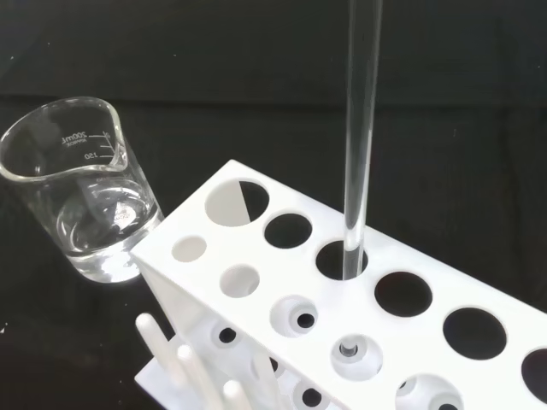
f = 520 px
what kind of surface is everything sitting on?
Everything is on a plain black surface.
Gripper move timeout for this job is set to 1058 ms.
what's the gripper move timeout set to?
The gripper move timeout is 1058 ms.
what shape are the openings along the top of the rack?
round holes
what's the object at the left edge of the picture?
a clear glass beaker
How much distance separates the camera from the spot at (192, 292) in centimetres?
22
